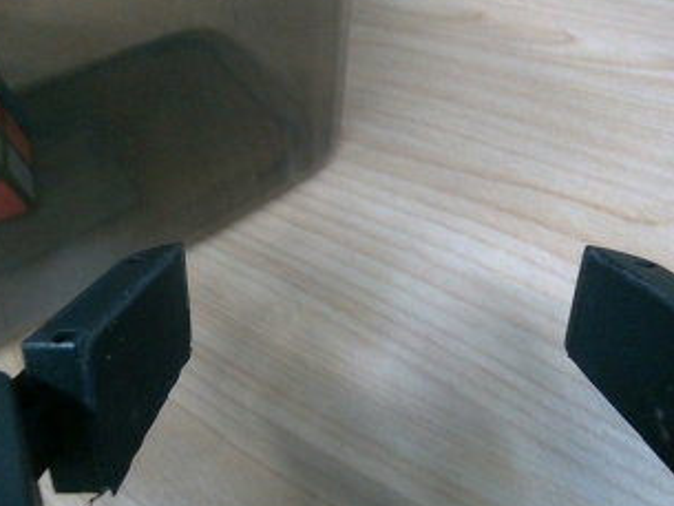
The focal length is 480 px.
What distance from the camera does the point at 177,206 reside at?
16.1cm

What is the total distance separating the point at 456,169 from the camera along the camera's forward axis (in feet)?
0.555

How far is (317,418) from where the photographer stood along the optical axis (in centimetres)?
12.1

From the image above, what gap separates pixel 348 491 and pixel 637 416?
64 millimetres

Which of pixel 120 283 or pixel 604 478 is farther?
pixel 604 478

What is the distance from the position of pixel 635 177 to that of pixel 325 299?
0.114m

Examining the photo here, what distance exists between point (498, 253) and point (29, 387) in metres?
0.125

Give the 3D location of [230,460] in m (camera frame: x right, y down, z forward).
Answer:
(-0.026, 0.050, 0.116)

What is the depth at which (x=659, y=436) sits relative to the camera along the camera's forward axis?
0.073m

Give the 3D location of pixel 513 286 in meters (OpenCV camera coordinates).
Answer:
(0.052, 0.010, 0.141)

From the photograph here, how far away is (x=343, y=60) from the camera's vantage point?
0.208 m

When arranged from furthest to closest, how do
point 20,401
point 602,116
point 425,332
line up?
point 602,116 > point 425,332 > point 20,401

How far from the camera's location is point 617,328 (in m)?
0.082

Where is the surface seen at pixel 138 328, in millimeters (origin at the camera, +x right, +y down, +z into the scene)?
(-31, 12, 75)

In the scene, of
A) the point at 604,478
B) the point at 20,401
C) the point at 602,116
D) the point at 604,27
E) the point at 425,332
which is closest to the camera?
the point at 20,401

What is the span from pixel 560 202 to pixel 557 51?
89 mm

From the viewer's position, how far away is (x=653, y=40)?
21.0 cm

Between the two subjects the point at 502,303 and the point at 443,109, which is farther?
the point at 443,109

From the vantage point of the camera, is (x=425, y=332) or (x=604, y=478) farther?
(x=425, y=332)

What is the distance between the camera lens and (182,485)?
113 mm

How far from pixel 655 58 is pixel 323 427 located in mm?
203

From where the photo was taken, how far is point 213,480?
11.4 cm

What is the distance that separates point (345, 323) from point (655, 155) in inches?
4.98
